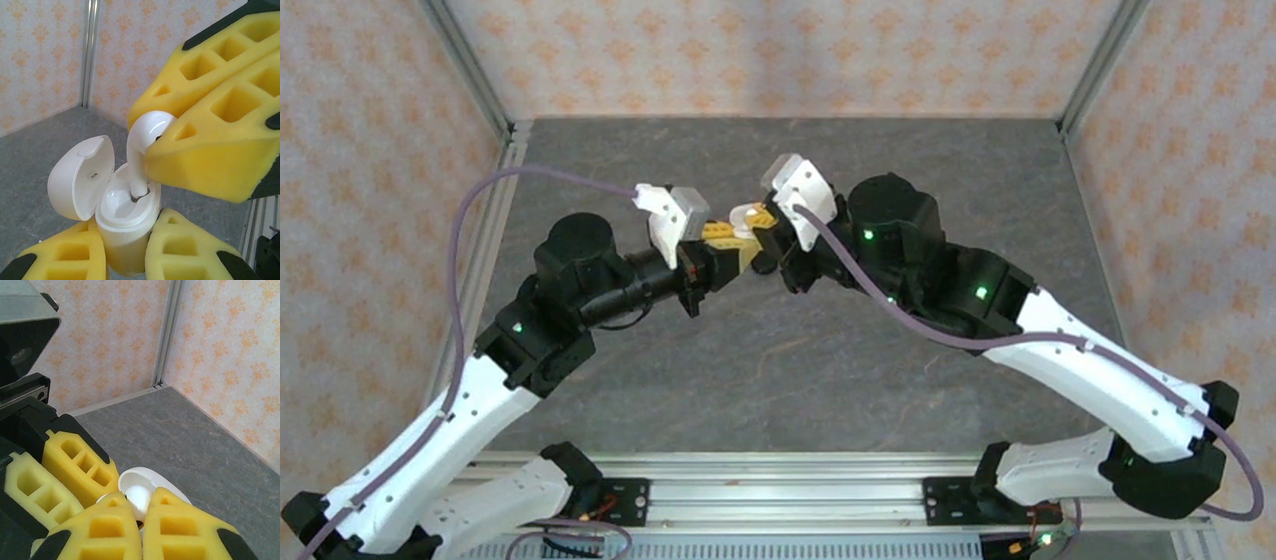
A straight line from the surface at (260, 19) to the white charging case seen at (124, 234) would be 8.4 centimetres long.
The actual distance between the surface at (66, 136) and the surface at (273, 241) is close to 60.8 centimetres.
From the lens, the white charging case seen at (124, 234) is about 7.0 centimetres away.
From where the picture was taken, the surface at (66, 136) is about 74.3 centimetres away.
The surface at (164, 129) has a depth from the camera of 7.0 centimetres.
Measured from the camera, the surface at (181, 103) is 7.3 centimetres away.
